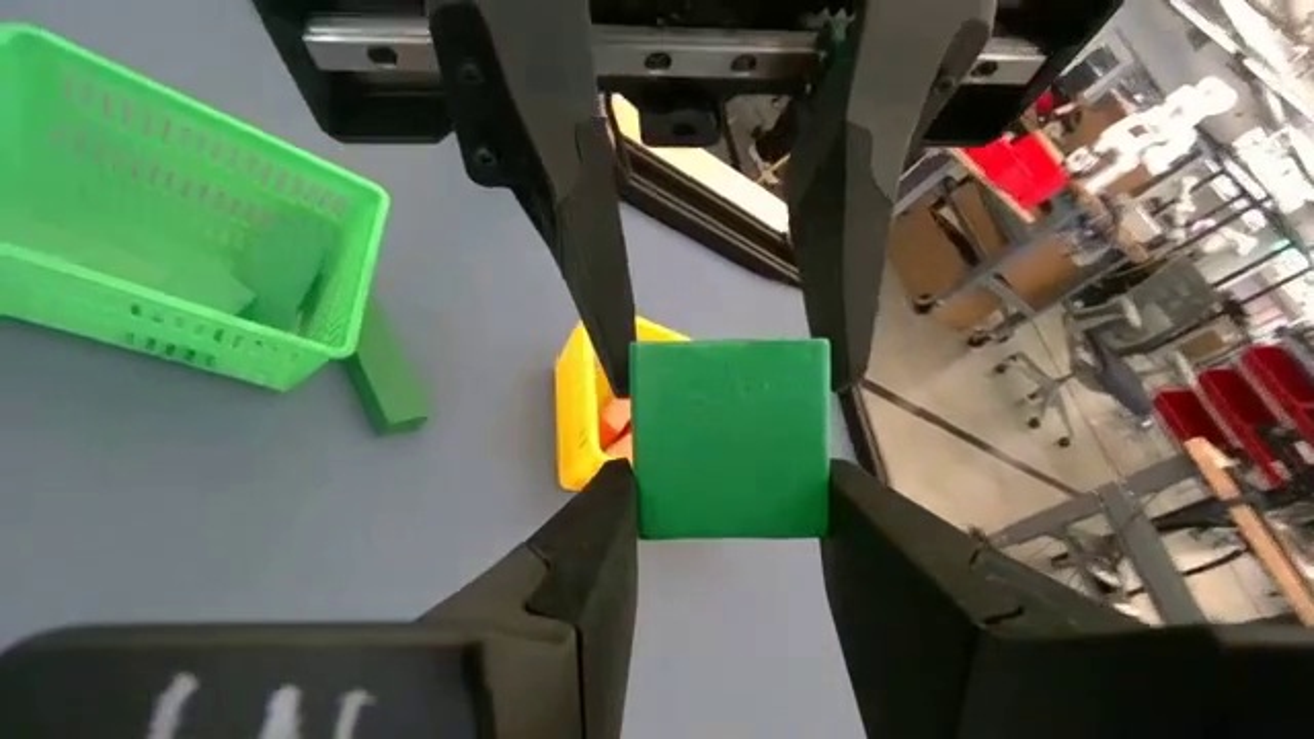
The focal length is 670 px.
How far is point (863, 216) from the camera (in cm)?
12.7
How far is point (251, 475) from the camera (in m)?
0.278
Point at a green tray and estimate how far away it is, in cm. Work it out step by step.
Position in the image: (175, 216)
Edges: (135, 350), (199, 104)
Span in the image = √((199 - 135)² + (350 - 104)²) = 254 px
Actual span ≈ 11.1 cm
Distance = focal length × actual span / span in the image = 670 × 11.1 / 254 = 29.3 cm
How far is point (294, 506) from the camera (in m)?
0.283
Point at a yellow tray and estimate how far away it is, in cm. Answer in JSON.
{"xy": [582, 380], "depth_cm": 37.2}
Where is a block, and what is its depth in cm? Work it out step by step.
Position in the image: (731, 397)
Edges: (729, 340), (732, 535)
Span in the image = √((732 - 729)² + (535 - 340)²) = 195 px
Actual span ≈ 2.8 cm
Distance = focal length × actual span / span in the image = 670 × 2.8 / 195 = 9.6 cm
